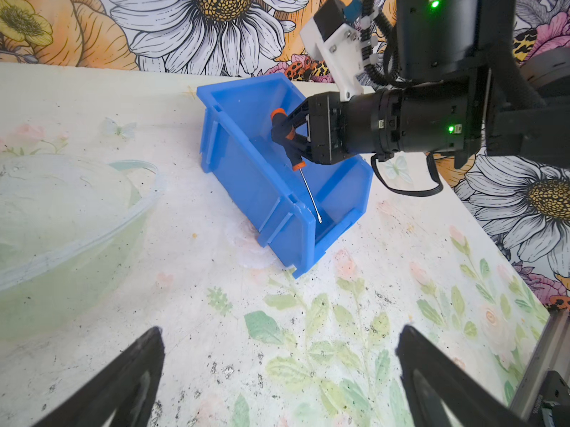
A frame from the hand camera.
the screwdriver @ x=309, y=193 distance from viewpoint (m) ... 0.43
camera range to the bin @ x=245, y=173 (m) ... 0.31
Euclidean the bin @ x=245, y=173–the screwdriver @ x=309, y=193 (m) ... 0.15
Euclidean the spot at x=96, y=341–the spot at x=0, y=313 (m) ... 0.08
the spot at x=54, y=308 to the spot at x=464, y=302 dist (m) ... 0.60
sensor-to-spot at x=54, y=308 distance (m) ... 0.23
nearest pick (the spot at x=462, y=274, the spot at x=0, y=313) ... spot at x=0, y=313
